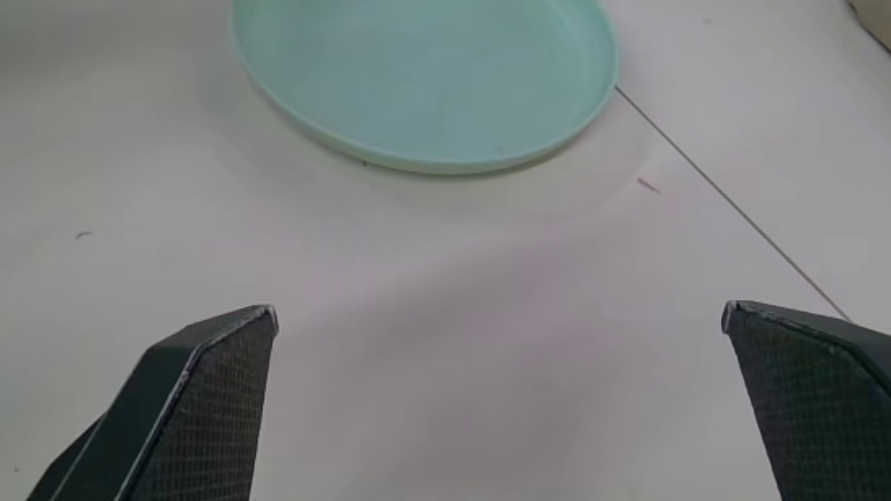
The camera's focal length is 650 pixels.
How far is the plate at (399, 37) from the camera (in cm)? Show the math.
Real span ~ 20.2 cm
Edge pixels: (232, 14), (617, 69)
Span in pixels = sqrt((617 - 232)**2 + (69 - 14)**2) = 389 px
Depth = focal length * real span / span in pixels = 650 * 20.2 / 389 = 33.8 cm
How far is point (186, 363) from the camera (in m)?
0.072
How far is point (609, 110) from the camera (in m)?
0.348
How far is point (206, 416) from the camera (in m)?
0.074
